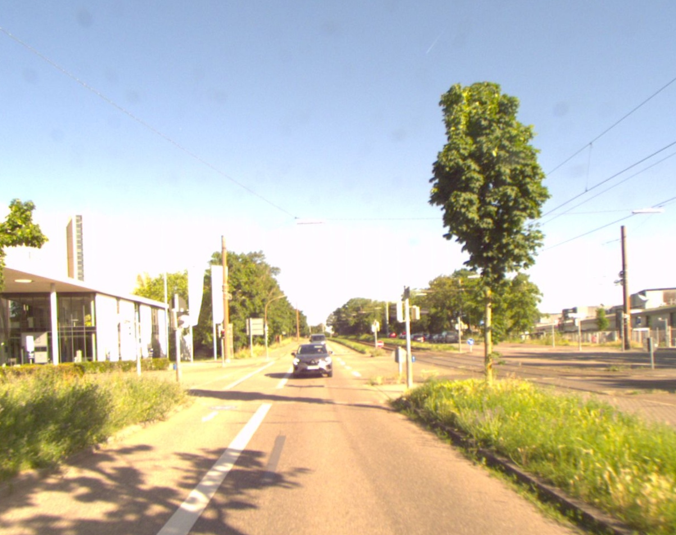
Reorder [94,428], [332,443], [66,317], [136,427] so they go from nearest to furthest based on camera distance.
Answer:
[94,428]
[332,443]
[136,427]
[66,317]

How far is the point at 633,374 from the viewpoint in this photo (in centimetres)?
2073

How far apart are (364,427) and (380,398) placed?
528cm

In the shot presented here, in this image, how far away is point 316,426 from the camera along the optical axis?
10327mm

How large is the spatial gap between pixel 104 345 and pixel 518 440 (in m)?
51.6

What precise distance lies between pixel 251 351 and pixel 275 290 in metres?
14.7

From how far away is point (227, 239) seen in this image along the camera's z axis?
46.0 metres

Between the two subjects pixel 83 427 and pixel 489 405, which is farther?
pixel 489 405

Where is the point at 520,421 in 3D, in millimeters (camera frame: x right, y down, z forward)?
(2735, 2351, 7691)

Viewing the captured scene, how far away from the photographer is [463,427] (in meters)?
7.98

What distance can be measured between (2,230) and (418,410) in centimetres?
1299

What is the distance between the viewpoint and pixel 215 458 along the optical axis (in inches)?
284

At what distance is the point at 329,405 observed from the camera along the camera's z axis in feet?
44.7

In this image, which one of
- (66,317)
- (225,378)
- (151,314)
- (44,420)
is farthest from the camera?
(151,314)

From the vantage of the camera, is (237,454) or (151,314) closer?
(237,454)

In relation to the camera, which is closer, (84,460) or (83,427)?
(84,460)

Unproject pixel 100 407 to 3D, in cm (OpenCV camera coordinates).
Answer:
(-413, 239, 829)

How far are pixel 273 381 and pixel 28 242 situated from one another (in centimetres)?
1134

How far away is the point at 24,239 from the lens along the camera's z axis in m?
14.6

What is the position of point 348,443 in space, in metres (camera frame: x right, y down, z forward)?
(0.16, 3.02, 8.44)

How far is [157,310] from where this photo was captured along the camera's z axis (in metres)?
68.2

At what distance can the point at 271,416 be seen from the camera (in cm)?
1162

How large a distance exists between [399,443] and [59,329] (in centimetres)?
4270
